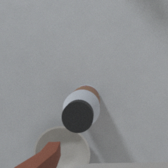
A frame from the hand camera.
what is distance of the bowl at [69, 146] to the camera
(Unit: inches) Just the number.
11.6
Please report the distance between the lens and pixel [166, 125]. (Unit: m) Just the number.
0.283
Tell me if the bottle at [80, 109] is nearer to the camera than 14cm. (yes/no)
No
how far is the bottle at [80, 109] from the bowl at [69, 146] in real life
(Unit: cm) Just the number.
14.6
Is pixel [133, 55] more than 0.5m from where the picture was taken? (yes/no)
No
